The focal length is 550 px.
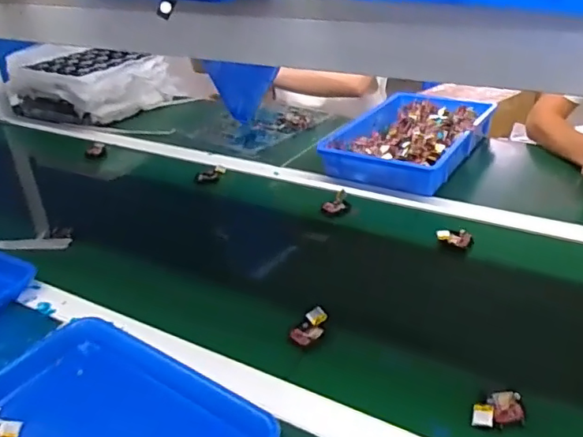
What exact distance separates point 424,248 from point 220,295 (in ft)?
1.408

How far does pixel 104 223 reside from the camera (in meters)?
1.586

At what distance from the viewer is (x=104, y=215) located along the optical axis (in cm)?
158.9

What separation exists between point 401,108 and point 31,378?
2.633 feet

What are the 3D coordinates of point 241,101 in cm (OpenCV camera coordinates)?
(-10.2, -24.8, 115.2)

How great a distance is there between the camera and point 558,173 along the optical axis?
3.125 ft

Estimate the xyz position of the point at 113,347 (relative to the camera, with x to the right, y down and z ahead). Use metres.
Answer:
(-0.205, 0.148, 0.713)

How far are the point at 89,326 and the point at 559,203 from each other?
75.1cm

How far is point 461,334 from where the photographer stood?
804 millimetres

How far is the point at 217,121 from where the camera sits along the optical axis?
1.293 meters

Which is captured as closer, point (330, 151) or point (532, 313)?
point (532, 313)

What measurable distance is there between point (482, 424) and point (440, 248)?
308mm

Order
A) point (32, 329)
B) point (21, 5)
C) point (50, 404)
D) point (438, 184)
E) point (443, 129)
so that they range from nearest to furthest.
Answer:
point (21, 5), point (50, 404), point (32, 329), point (438, 184), point (443, 129)

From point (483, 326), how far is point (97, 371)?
1.669 feet

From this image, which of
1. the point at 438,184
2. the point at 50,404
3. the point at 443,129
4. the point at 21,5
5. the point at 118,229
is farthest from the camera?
the point at 118,229

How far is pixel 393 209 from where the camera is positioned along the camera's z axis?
0.854 metres

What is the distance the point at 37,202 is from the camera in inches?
65.10

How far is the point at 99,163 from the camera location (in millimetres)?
1302

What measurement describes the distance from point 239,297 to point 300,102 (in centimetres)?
53.0

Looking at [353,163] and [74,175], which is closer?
[353,163]

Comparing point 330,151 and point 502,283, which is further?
point 330,151

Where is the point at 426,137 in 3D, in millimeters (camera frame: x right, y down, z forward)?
(250, -149, 980)

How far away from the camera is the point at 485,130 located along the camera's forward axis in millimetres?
1071
